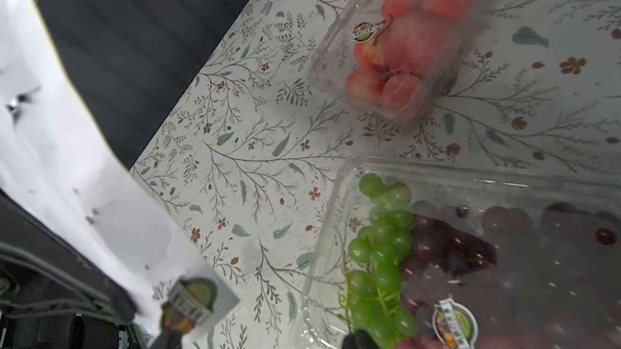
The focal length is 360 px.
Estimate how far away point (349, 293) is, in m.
0.294
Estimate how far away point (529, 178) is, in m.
0.281
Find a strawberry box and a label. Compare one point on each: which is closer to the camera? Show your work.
Strawberry box: pixel (408, 34), depth ≈ 32.7 cm
Label: pixel (453, 325), depth ≈ 19.1 cm
Compare the depths: 19.1 < 32.7
Closer: label
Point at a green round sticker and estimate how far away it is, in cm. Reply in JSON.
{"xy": [193, 300], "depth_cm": 10.7}
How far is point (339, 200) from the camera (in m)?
0.374
